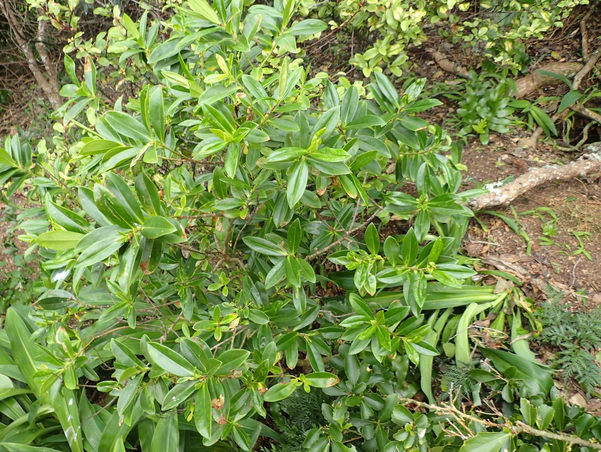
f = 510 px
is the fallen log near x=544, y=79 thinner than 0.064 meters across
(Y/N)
N
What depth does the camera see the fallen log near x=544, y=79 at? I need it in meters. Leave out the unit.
3.3
